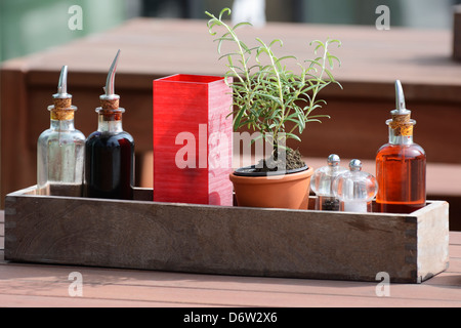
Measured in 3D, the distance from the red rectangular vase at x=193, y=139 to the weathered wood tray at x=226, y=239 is 0.12 metres.
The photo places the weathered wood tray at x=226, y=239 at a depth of 1.46 metres.
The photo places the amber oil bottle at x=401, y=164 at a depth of 1.47 metres.
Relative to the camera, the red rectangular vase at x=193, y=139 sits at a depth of 1.48 metres.
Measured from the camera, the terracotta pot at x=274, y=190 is 1.46 metres away.
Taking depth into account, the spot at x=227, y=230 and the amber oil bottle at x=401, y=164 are 0.21 metres apart.
